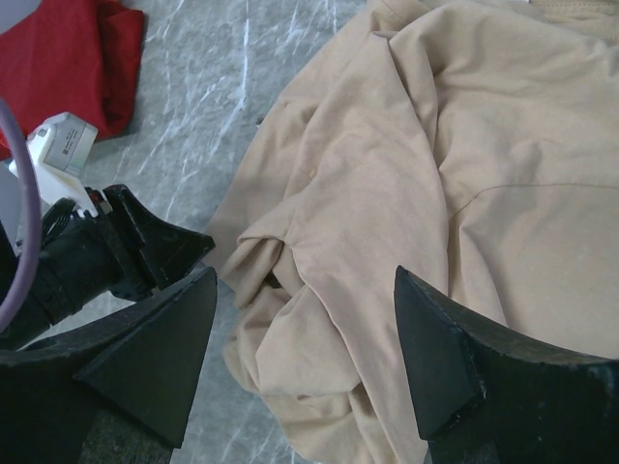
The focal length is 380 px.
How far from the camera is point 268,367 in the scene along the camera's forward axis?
0.250 m

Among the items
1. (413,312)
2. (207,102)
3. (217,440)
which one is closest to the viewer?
(413,312)

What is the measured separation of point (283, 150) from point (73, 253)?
0.195m

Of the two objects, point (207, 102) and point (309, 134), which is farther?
point (207, 102)

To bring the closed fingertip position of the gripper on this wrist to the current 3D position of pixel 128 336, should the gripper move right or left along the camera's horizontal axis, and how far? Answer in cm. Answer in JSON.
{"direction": "left", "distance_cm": 3.6}

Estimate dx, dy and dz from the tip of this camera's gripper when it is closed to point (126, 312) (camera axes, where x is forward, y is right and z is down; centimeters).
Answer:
(-5.0, -4.5, 0.3)

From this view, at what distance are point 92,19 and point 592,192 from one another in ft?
1.851

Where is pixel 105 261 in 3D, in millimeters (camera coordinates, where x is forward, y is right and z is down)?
(284, -159, 24)

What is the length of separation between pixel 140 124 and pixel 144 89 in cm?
4.7

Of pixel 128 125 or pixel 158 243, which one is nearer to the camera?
pixel 158 243

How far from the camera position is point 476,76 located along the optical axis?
0.927ft

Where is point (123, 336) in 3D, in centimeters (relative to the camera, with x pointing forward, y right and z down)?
(8.2, -4.2, 2.3)

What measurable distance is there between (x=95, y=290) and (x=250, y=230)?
0.125m

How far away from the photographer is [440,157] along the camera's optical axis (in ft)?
0.952

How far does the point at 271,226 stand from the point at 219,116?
7.16 inches

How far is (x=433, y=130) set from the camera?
11.47 inches

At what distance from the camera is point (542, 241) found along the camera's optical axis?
9.84 inches

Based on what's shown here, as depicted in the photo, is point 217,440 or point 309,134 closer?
point 309,134

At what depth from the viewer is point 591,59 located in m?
0.246

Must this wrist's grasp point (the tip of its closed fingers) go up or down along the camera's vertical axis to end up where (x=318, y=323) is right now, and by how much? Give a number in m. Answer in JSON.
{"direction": "down", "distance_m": 0.043}

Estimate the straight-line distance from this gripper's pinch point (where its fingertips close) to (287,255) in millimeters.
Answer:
162

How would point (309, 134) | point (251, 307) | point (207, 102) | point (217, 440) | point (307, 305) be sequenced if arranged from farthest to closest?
point (207, 102) → point (217, 440) → point (251, 307) → point (309, 134) → point (307, 305)

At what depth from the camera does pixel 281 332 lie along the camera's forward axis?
0.249 m

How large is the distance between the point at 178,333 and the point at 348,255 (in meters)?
0.176

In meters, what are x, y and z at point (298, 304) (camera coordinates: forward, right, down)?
(0.256, -0.013, 0.050)

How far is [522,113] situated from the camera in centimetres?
26.4

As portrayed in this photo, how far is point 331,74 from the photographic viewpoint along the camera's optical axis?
1.105 ft
